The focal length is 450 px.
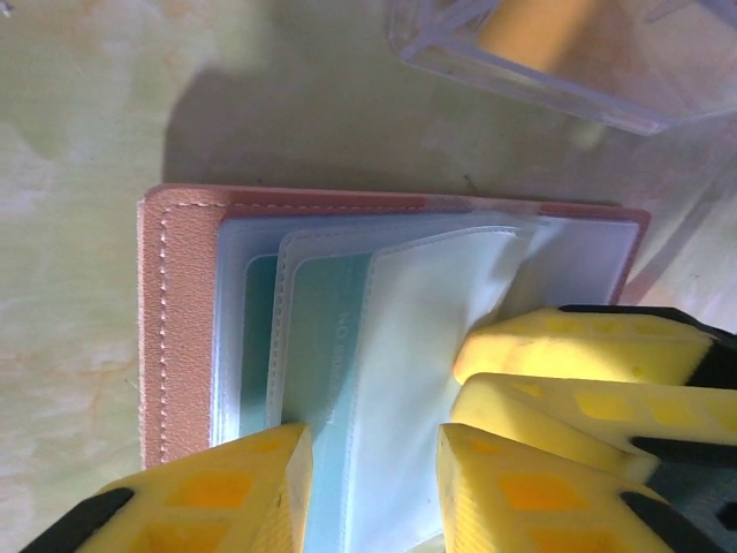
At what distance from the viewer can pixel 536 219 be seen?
12.5cm

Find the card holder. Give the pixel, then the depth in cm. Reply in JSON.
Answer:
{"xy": [179, 324], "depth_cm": 8.3}

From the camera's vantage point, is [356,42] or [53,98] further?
[356,42]

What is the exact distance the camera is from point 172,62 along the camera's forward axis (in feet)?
0.234

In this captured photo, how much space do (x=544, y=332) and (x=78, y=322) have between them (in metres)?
0.109

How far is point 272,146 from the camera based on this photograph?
85 mm

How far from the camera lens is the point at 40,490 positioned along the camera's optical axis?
0.282ft

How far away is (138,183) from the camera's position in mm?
75

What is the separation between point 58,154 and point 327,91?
1.84 inches

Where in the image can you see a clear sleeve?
(415, 334)

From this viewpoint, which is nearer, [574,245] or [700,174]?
[574,245]

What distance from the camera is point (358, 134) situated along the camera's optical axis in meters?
0.093

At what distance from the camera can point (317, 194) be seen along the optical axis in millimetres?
89

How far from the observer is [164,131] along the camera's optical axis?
0.075 meters

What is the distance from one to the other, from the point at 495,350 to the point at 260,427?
6.5cm

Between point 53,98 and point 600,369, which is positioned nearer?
point 53,98

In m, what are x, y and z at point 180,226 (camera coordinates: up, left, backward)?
(0.008, 0.032, -0.077)

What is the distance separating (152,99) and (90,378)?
5.1cm

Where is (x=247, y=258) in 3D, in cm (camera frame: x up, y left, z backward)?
(0.3, 2.2, -8.1)
